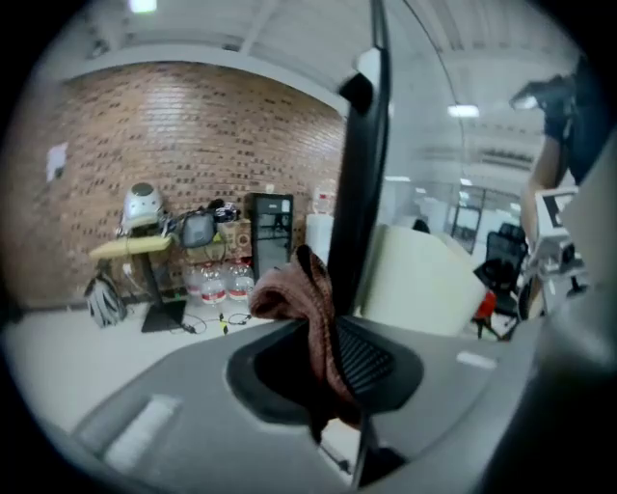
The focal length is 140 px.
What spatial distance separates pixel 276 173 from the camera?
4.780 feet

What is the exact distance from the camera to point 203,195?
109.8cm

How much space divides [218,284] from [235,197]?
0.814 metres

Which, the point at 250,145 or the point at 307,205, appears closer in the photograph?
the point at 250,145

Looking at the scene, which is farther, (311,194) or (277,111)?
(311,194)

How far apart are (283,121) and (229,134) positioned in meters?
0.606

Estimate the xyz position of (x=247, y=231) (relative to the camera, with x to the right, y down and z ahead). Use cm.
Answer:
(-54.5, -12.1, 109.4)

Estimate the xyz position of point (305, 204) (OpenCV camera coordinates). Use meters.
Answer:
(-0.143, -0.530, 1.799)

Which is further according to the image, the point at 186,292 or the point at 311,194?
the point at 311,194

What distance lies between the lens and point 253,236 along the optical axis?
1.131 meters

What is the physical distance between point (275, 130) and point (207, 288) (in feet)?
5.337

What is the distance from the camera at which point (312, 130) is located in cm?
153.9

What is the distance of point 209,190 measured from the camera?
43.98 inches

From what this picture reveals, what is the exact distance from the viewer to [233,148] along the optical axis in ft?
3.681

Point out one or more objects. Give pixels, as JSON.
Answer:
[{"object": "reddish-brown cloth", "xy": [301, 300]}]

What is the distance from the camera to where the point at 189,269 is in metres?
0.972

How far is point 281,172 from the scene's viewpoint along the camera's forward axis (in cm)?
148.3

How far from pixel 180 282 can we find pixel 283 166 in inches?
62.85
